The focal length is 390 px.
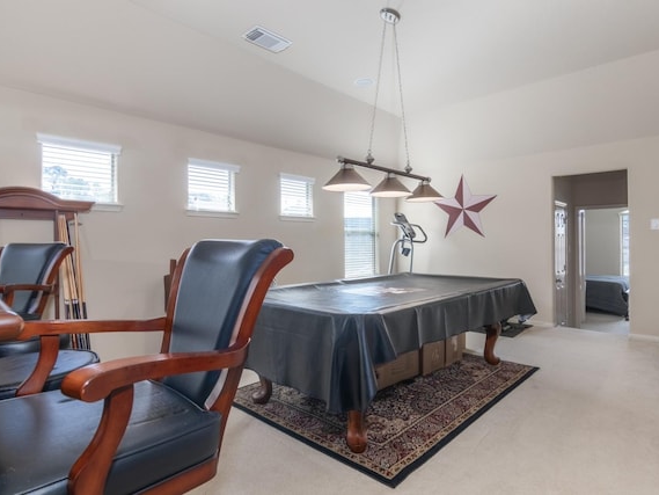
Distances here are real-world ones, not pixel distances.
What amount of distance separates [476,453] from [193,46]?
3969mm

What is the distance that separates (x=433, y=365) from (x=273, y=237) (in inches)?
109

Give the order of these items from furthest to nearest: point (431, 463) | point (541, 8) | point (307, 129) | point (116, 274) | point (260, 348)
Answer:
point (307, 129), point (116, 274), point (541, 8), point (260, 348), point (431, 463)

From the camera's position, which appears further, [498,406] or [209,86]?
[209,86]

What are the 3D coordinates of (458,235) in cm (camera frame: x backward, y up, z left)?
(-631, 19, -213)

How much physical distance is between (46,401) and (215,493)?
3.23ft

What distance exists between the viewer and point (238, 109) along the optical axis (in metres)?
4.45

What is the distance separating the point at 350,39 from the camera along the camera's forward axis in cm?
373

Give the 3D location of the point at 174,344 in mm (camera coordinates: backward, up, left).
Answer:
(-1557, -389, 619)

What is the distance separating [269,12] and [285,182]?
2452mm

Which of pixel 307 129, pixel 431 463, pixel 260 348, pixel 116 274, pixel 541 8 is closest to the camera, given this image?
pixel 431 463

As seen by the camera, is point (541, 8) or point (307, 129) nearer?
point (541, 8)

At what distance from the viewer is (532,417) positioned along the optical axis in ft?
8.58

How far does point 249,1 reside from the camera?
3.13m

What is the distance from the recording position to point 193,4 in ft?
10.3

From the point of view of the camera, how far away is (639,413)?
8.70 ft

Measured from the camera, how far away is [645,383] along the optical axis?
3.21 metres

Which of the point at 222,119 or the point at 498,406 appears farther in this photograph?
the point at 222,119

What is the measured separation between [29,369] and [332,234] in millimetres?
4586

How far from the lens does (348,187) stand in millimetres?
3391

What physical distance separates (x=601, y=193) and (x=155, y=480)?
278 inches

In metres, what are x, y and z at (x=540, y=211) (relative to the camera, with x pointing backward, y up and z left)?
(-5.40, 0.51, -3.00)

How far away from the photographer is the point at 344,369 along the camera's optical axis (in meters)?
2.08
